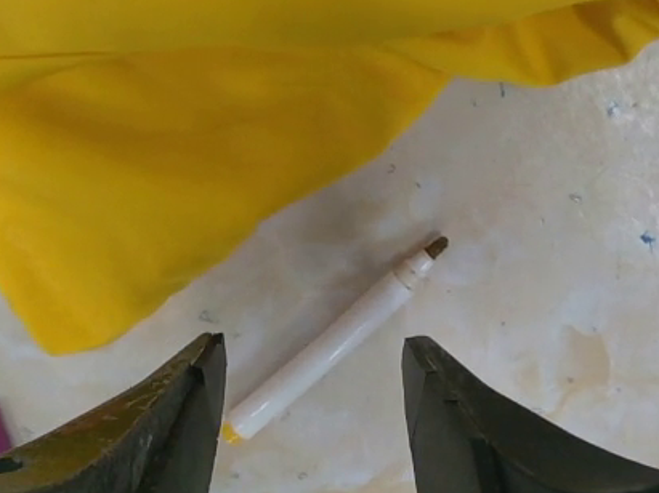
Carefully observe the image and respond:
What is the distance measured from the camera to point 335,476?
0.634 ft

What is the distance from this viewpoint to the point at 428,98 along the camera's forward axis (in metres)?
0.140

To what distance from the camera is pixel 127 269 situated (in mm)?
148

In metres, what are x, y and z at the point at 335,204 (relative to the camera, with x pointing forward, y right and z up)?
(0.171, 0.002, 0.011)

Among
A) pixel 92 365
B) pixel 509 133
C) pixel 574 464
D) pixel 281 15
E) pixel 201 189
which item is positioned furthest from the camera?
pixel 92 365

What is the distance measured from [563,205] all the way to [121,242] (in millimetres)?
111

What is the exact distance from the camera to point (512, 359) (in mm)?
176

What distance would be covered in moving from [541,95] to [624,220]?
0.039 meters

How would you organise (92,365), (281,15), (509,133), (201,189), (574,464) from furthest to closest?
(92,365) > (509,133) > (201,189) > (281,15) > (574,464)

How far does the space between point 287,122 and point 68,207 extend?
56 mm

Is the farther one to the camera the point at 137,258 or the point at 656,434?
the point at 656,434

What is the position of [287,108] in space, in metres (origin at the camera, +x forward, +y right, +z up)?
(0.134, -0.009, 0.029)

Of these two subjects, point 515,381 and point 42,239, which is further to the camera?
point 515,381

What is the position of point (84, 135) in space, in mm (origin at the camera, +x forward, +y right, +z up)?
(141, -55, 25)

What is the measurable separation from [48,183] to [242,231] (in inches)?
1.93

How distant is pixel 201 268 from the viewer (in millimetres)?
147

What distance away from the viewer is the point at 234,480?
19.8cm

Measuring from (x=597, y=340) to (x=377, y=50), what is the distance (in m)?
0.103

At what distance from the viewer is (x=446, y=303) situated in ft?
0.572

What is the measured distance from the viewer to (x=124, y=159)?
13.8 cm

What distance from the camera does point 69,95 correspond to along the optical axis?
0.142 metres

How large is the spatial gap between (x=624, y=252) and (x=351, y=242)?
72 mm

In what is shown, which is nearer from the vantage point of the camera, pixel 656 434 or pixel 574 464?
pixel 574 464
